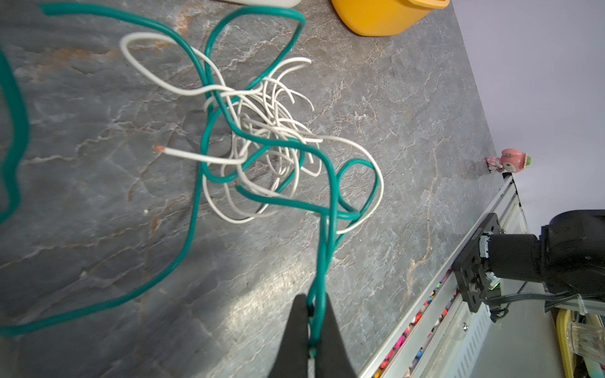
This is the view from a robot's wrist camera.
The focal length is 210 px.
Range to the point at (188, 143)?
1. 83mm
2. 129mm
2.
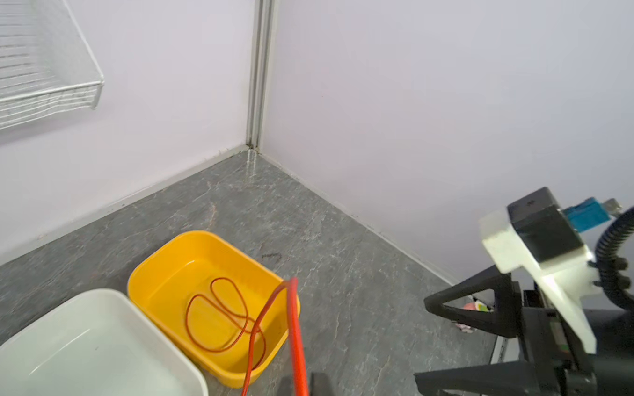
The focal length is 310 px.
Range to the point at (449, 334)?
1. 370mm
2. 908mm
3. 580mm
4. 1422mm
3.
